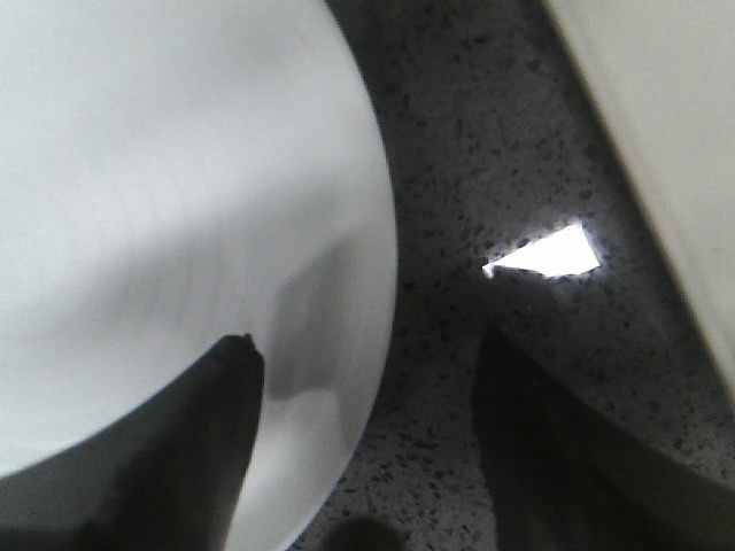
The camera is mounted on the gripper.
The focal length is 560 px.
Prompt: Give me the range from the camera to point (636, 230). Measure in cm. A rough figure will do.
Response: About 12 centimetres.

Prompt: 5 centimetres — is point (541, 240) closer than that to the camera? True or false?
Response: False.

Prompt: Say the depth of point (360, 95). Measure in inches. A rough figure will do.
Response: About 5 inches.

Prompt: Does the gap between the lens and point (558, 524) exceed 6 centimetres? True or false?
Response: True.

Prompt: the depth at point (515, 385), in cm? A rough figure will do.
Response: About 10 centimetres.

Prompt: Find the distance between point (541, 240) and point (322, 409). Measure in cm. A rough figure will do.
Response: About 6 centimetres.

